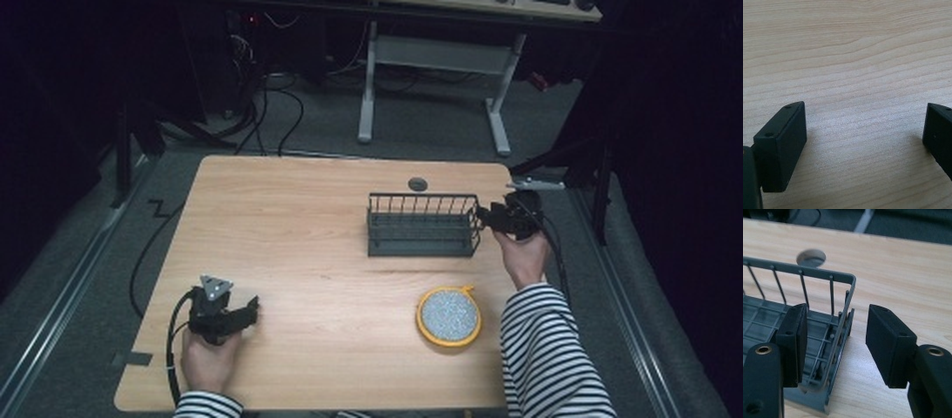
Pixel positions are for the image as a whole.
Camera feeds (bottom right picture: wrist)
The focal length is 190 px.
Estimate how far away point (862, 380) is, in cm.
20.3
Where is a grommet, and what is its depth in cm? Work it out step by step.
Position in the image: (812, 256)
Edges: (796, 258), (825, 258)
Size in pixels = 825 − 796 = 29 px
Real size ≈ 4.9 cm
Distance from the camera = focal length × real size ÷ size in pixels = 190 × 4.9 ÷ 29 = 32.1 cm
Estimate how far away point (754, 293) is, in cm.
28.4
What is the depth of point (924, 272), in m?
0.282
